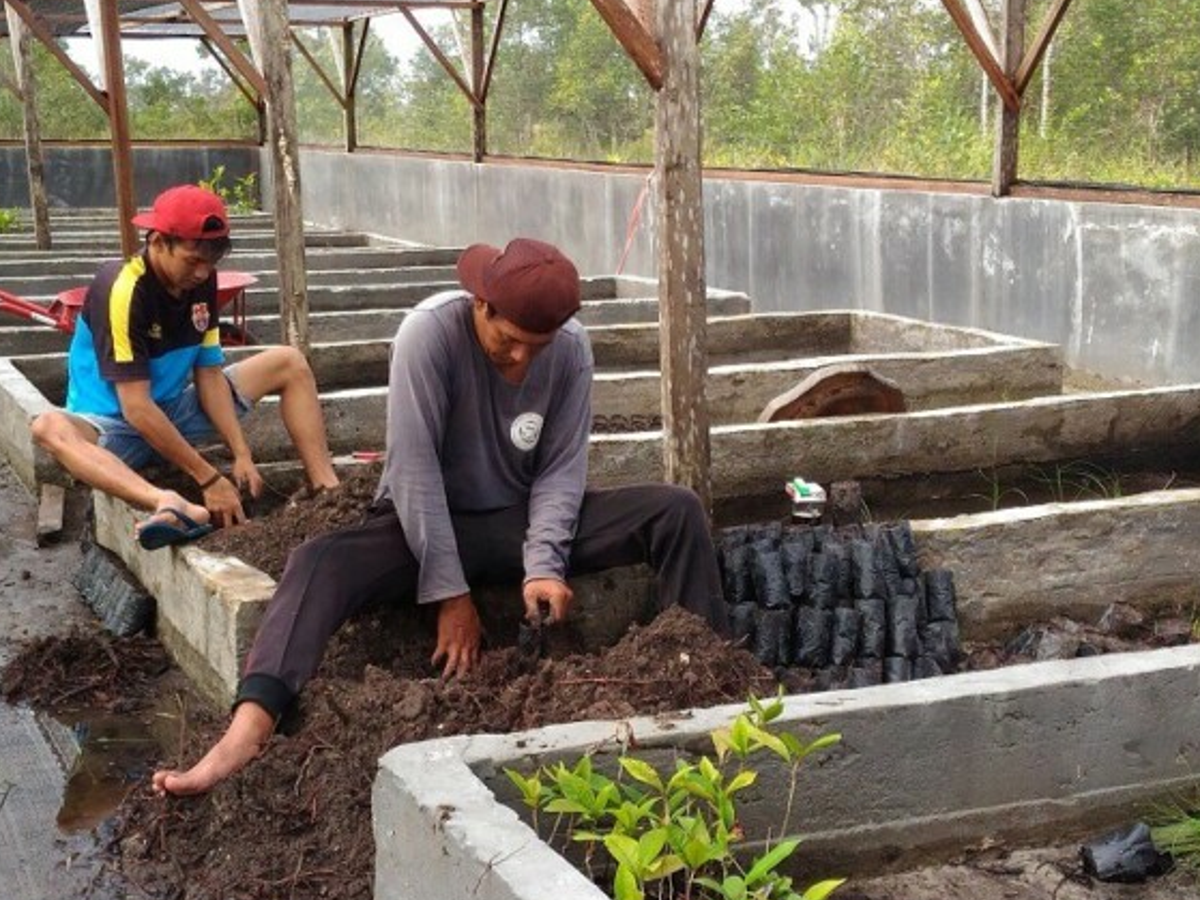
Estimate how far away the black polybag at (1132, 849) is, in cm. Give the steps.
Edges: (1085, 874), (1158, 845)
Physical size ≈ 16.8 cm
Size in pixels = √((1158 - 1085)² + (874 - 845)²) = 79 px
Focal length ≈ 1700 px
Distance from the camera = focal length × physical size / size in pixels = 1700 × 16.8 / 79 = 361.5 cm
